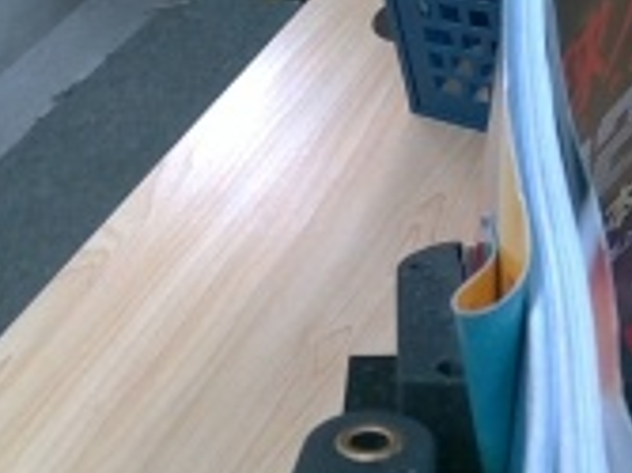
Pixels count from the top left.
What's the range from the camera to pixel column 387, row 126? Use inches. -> 20.4 in, roughly.
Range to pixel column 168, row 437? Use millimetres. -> Maybe 420 mm.
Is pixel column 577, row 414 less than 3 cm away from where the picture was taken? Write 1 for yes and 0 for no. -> 0
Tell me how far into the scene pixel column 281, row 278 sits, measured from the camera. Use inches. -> The depth is 18.3 in.
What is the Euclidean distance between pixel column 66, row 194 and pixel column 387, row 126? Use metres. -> Straight line: 1.055 m.
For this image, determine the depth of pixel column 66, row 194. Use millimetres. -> Depth: 1465 mm.
